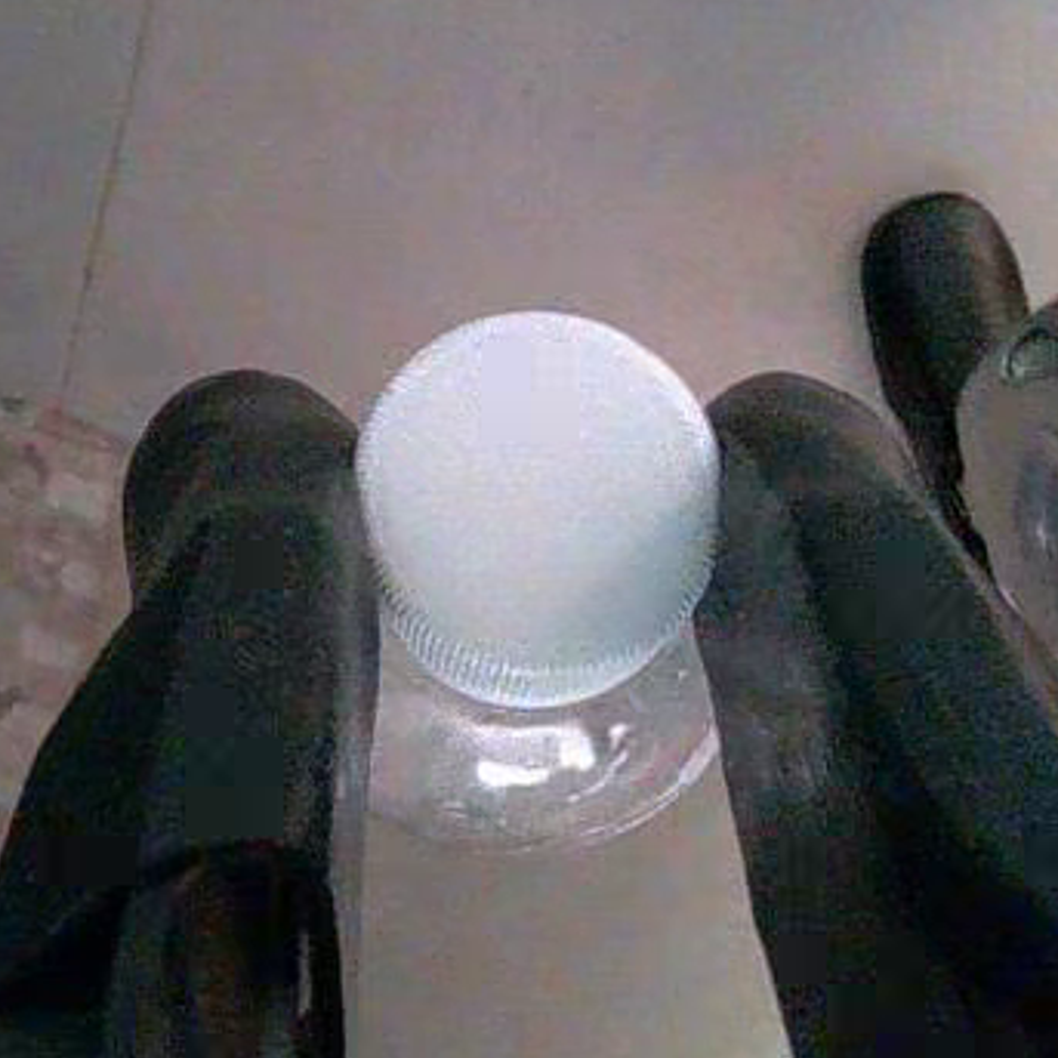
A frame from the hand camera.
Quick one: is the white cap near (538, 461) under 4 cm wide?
yep
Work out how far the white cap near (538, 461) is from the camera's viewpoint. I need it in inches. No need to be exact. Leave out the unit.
3
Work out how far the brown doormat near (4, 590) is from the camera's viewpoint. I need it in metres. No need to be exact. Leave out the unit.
0.72
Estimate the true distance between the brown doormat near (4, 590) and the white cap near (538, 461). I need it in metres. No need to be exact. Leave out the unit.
0.69
